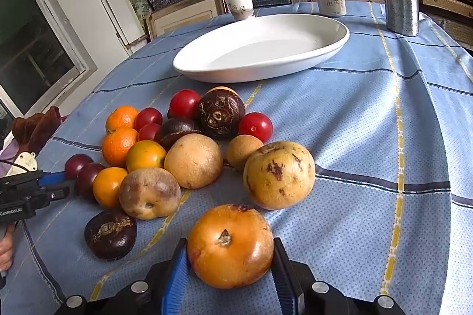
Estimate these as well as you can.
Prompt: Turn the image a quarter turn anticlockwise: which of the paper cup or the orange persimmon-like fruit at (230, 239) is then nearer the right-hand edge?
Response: the orange persimmon-like fruit

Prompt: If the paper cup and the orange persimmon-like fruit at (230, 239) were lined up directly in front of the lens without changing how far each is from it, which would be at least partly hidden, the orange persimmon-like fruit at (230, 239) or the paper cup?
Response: the paper cup

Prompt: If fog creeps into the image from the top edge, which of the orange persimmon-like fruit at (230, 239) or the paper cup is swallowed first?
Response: the paper cup

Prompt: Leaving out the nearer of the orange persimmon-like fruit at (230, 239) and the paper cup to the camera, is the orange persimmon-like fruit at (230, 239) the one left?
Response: no

